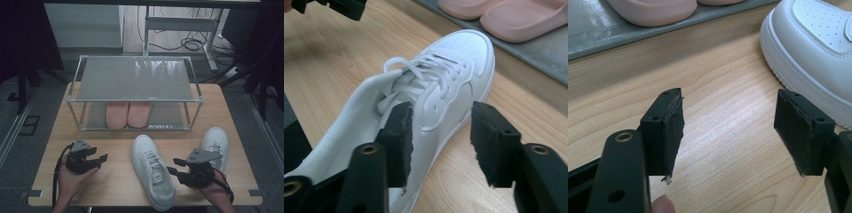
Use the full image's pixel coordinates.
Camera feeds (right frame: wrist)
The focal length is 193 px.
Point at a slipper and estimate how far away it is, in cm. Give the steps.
Position in the image: (653, 11)
Edge pixels: (618, 13), (693, 13)
Size in the image = 693 - 618 = 75 px
Physical size ~ 7.9 cm
Distance from the camera = focal length * physical size / size in the image = 193 * 7.9 / 75 = 20.3 cm
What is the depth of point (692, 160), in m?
0.153
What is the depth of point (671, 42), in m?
0.213
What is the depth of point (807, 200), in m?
0.152
